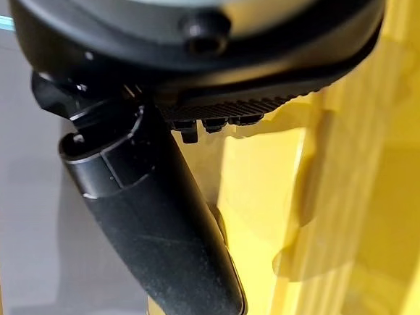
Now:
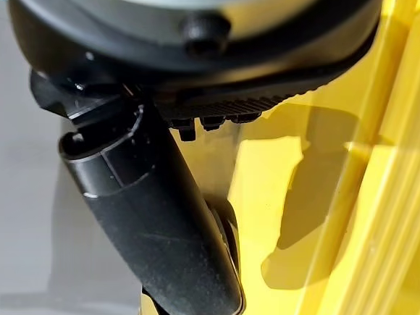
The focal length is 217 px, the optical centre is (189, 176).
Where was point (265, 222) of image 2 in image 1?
[247, 230]
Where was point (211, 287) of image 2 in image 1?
on the gripper
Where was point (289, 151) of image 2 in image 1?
[261, 173]
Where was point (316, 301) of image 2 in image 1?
[285, 292]
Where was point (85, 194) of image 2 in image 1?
on the gripper
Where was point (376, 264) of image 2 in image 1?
[328, 261]
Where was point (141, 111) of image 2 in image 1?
on the gripper
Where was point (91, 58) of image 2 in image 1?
on the gripper
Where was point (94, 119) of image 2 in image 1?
on the gripper
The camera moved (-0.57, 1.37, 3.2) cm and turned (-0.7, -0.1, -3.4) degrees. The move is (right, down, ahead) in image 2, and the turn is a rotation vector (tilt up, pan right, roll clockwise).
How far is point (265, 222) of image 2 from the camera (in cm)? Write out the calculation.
In image 1: (247, 230)
Lens distortion: small
Corrected for the turn = (247, 230) rotated by (0.7, 0.1, 3.4) degrees = (244, 231)
Disparity in x = 244 - 265 = -21 px
Pixels from centre = 244 - 189 = 55 px
Depth = (focal length * move right - pixels from centre * move ahead) / disparity = (217 * (-0.57) - 55 * 3.2) / (-21) = (-123.69 - 176) / (-21) = -299.69 / (-21) = 14.3 cm
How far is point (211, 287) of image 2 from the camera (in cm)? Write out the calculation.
In image 1: it moves with the camera, so can't triangulate
Depth by eye ≈ 7.1 cm
